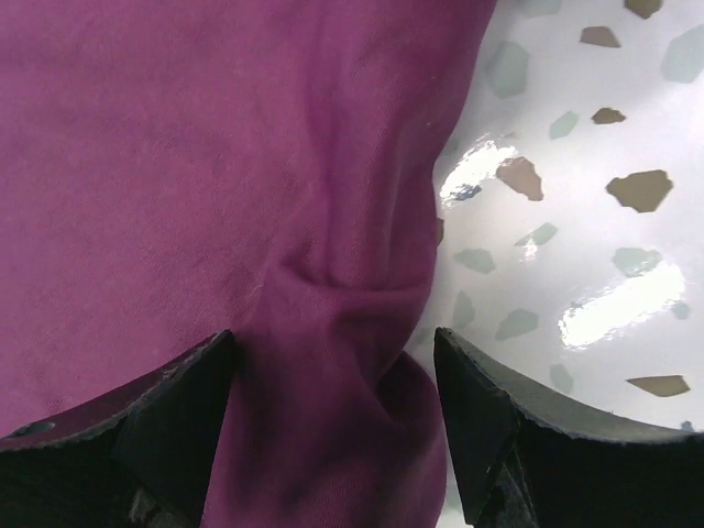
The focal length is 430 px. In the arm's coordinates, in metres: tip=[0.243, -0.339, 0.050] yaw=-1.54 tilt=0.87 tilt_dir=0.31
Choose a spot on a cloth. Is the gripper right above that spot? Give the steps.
Cloth: at (216, 162)
Spot straight below the gripper: (335, 338)
Error right in the image: about -0.036 m
Error up in the image: about 0.059 m
Image right, in the arm's axes = (cos(yaw), sin(yaw)) = (cos(-1.54), sin(-1.54)) = (0.031, -1.000)
Image up, in the arm's axes = (-sin(yaw), cos(yaw)) = (1.000, 0.031)
Move = error right * image right + error up * image up = -0.036 * (0.031, -1.000) + 0.059 * (1.000, 0.031) = (0.058, 0.038) m
New position = tip + move = (0.243, -0.339) + (0.058, 0.038) = (0.301, -0.301) m
Length of the move = sqrt(0.058^2 + 0.038^2) = 0.069 m
Lined up (within 0.02 m)? 0.069 >= 0.02, so no
